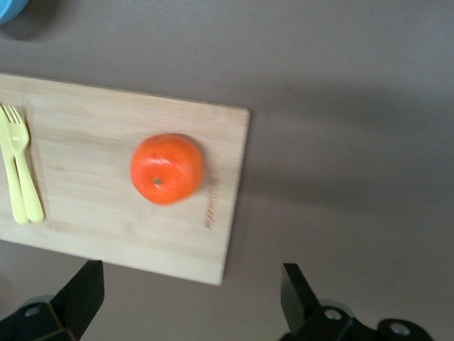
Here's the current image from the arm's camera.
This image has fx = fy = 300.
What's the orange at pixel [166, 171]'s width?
Just about 7.4cm.
